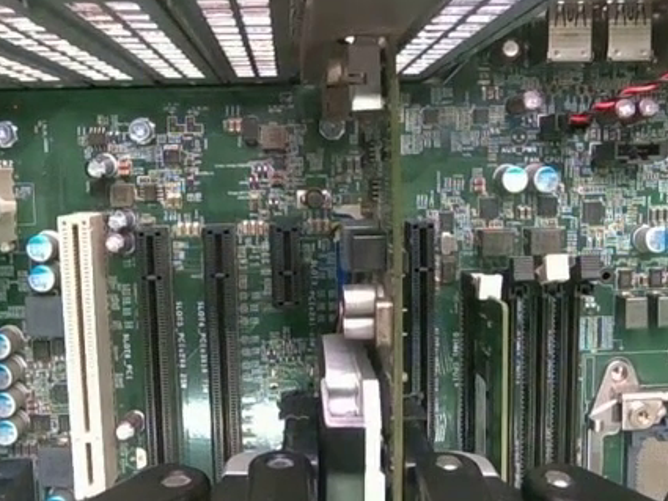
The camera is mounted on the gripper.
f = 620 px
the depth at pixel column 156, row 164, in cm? approx. 18.9 cm
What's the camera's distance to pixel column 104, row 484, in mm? approx. 189 mm
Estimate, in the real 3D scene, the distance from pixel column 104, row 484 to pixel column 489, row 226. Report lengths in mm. approx. 143 mm
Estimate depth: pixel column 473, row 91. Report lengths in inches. approx. 7.6 in
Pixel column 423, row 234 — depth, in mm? approx. 189 mm
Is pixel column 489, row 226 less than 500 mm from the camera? yes
